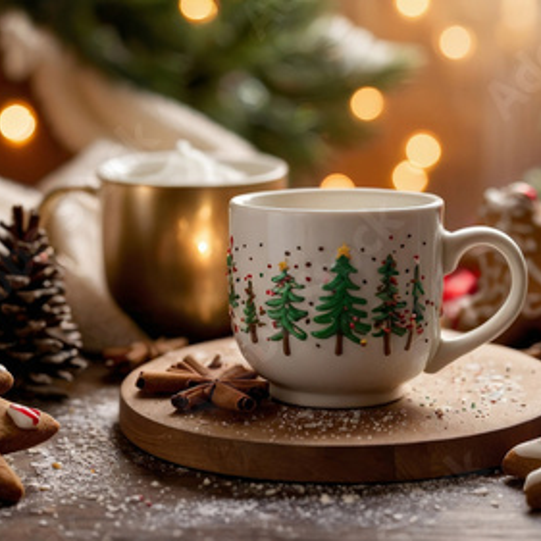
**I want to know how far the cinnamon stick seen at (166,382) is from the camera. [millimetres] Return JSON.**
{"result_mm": 647}

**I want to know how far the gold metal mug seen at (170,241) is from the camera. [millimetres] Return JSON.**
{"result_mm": 740}

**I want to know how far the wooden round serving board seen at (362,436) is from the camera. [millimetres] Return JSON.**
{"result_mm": 593}

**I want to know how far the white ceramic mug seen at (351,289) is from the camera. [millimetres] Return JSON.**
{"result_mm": 608}

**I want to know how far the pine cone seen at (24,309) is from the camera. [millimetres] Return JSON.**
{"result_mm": 702}

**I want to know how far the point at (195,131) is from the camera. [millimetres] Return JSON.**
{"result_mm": 940}

